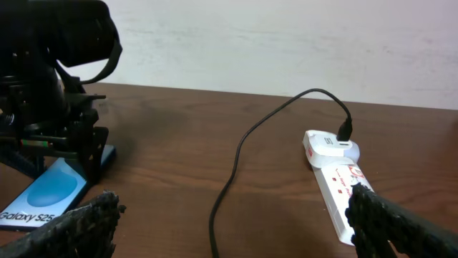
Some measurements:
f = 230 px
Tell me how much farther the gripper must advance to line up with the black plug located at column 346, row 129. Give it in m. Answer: 0.225 m.
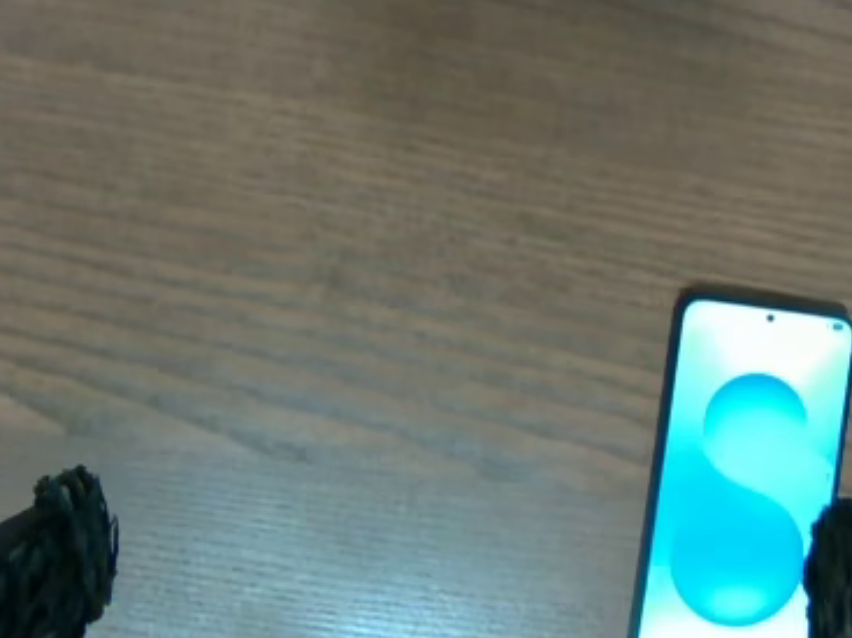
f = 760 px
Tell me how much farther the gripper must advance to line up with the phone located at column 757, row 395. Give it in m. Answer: 0.181 m.
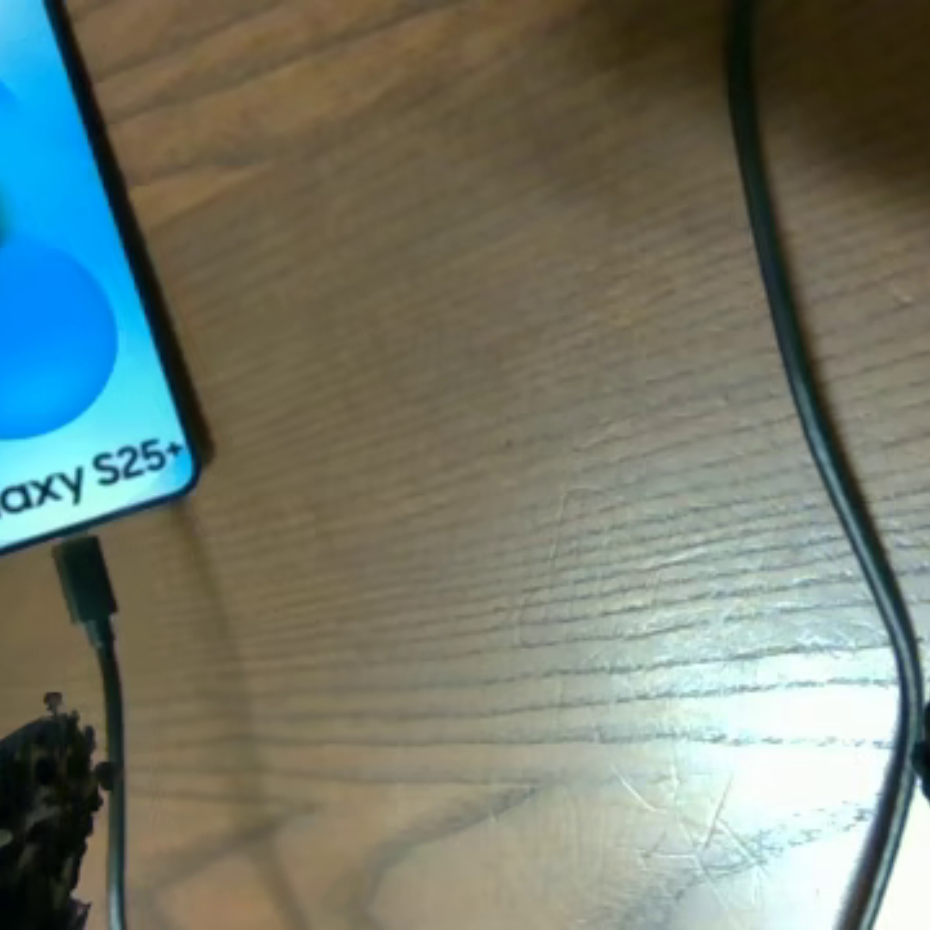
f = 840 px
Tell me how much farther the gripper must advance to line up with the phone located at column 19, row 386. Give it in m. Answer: 0.148 m.
